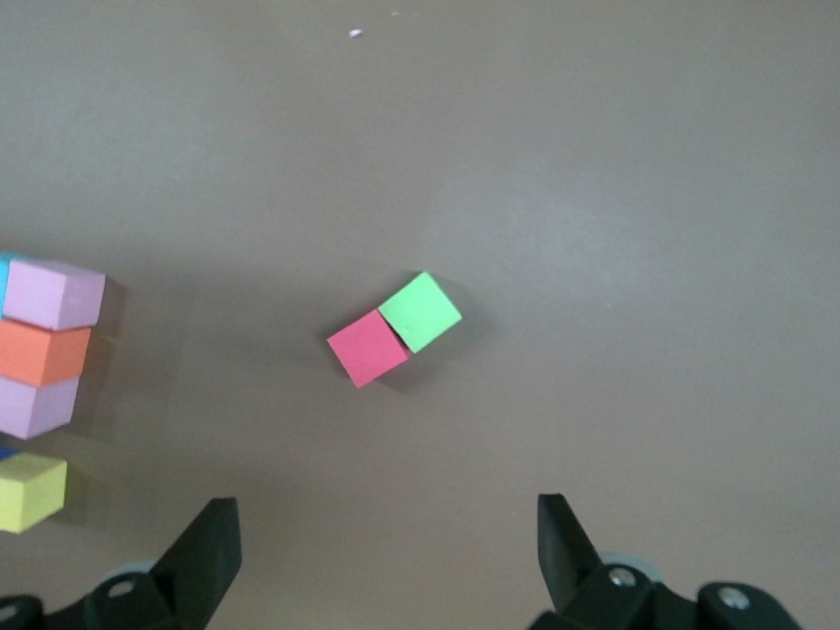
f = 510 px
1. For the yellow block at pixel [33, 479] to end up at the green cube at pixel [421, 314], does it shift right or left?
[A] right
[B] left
A
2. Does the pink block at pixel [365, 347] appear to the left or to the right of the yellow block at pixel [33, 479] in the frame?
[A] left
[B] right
B
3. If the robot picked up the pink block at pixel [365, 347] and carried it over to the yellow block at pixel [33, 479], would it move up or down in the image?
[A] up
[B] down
B
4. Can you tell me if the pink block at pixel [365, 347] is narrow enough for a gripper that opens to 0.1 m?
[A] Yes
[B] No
A
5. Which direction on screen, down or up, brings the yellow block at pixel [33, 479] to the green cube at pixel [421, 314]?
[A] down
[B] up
B
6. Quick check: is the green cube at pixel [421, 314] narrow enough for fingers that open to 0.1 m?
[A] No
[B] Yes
B
